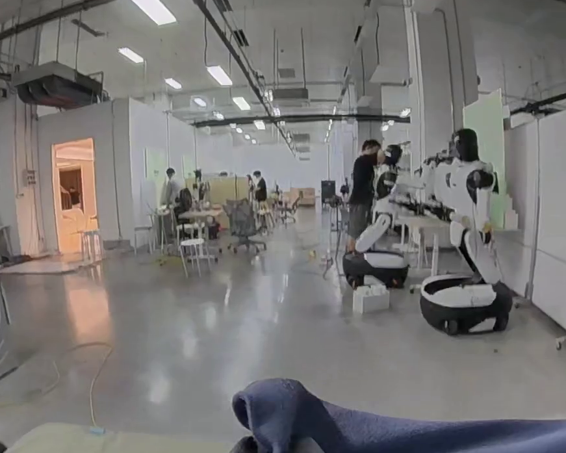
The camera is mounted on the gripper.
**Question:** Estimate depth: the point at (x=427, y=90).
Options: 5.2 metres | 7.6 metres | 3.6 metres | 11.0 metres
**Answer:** 5.2 metres

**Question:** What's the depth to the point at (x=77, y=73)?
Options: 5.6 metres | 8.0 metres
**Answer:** 5.6 metres

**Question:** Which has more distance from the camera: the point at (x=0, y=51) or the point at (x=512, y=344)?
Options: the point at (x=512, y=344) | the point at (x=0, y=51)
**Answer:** the point at (x=0, y=51)

